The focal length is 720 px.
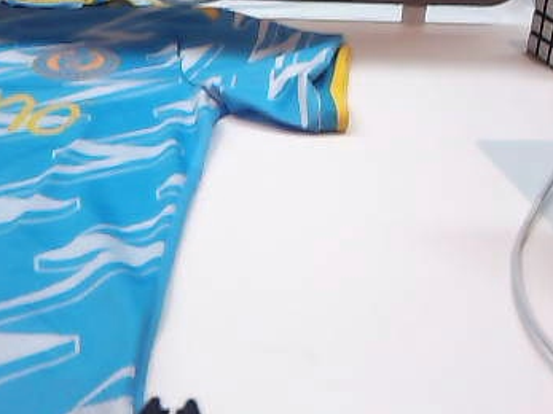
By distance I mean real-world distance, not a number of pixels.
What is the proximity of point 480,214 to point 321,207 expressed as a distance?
9.3 centimetres

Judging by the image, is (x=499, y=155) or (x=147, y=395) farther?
(x=499, y=155)

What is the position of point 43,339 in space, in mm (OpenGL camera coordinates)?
(-106, -60, -331)

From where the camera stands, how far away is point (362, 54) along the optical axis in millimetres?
657

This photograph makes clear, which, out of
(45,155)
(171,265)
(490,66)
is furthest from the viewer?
(490,66)

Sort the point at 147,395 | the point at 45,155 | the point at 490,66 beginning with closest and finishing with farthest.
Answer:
the point at 147,395 → the point at 45,155 → the point at 490,66

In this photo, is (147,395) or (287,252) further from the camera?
(287,252)

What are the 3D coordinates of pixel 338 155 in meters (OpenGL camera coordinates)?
(0.042, 0.035, -0.491)

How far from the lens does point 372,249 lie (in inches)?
15.79

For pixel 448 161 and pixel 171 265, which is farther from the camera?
pixel 448 161

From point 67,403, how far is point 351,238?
17.8 centimetres

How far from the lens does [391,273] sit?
38.4 centimetres

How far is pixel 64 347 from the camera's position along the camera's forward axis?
328 mm

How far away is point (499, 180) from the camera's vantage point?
0.468 meters

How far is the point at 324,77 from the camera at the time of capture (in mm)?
595

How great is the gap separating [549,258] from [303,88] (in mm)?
239

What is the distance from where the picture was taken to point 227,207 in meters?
0.433

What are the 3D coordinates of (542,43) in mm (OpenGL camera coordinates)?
(240, 148, -657)

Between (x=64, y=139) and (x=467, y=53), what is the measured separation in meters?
0.373

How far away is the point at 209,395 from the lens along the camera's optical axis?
30.9 centimetres

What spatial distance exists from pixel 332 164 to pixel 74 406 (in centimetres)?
24.2

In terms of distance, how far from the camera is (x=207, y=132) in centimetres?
50.9

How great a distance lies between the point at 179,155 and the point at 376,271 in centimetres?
16.7
